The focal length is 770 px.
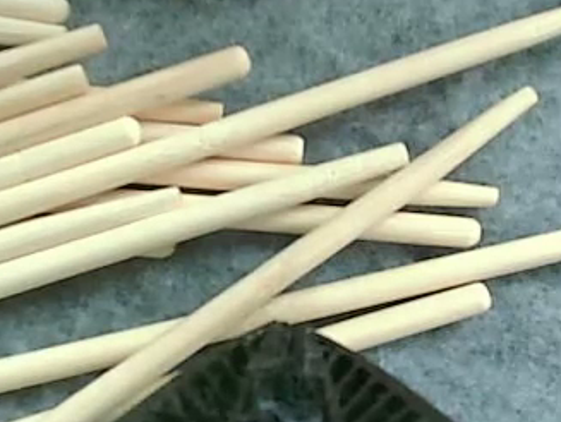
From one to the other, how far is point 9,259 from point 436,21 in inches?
3.57

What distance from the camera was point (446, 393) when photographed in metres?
0.140

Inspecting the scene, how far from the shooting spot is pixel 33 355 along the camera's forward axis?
136 millimetres

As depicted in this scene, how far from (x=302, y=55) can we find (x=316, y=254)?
0.041 m

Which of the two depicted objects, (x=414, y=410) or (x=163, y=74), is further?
(x=163, y=74)

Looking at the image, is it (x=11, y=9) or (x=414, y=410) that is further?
(x=11, y=9)

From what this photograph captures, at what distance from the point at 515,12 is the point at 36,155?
0.095 m

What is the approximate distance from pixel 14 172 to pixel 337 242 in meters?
0.056

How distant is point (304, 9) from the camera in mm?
151

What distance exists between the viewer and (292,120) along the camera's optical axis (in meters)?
0.139

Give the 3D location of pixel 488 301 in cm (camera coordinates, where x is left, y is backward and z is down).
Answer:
(-3.8, -13.9, 1.6)

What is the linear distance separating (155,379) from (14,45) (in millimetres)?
66

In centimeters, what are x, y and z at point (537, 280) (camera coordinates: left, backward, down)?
(-4.9, -14.4, 1.3)

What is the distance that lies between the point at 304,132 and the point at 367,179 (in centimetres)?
1.7

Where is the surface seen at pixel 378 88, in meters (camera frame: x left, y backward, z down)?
(-0.018, -0.141, -0.023)

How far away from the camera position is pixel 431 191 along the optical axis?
140 millimetres

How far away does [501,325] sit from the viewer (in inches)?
5.60

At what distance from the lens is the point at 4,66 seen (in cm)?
13.6

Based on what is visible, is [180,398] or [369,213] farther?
[369,213]

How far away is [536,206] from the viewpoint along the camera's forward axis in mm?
146

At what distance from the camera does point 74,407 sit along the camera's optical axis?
0.425 feet
